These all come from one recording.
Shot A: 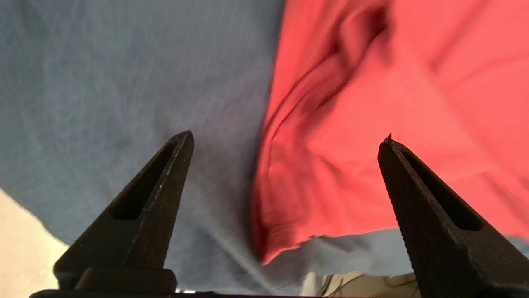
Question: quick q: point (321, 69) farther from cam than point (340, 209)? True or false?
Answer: false

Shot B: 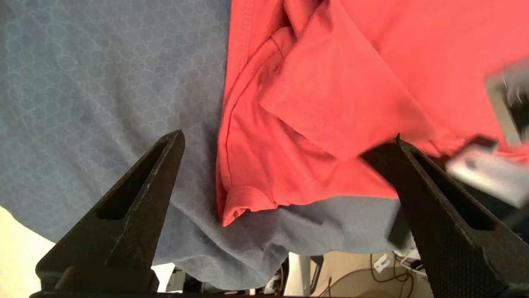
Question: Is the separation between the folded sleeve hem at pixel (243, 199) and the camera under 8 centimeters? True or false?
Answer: false

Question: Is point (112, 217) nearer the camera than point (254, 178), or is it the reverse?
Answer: Should be point (112, 217).

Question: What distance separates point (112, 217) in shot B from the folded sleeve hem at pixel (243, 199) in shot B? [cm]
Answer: The distance is about 8.8 centimeters.

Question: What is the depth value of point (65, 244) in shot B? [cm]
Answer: 6.8 centimeters.

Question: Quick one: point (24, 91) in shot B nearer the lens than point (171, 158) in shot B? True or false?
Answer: false

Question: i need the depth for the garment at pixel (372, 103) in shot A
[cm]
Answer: It's roughly 14.6 centimeters from the lens.

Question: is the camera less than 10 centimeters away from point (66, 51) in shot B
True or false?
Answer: false

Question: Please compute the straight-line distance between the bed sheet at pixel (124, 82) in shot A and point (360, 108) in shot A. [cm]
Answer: The distance is about 12.9 centimeters.

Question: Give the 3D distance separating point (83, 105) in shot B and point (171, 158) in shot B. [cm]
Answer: The distance is about 9.3 centimeters.

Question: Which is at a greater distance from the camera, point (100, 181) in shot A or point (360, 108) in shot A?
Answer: Farther: point (100, 181) in shot A

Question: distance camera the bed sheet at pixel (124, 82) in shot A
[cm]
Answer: 14.7 centimeters or so.

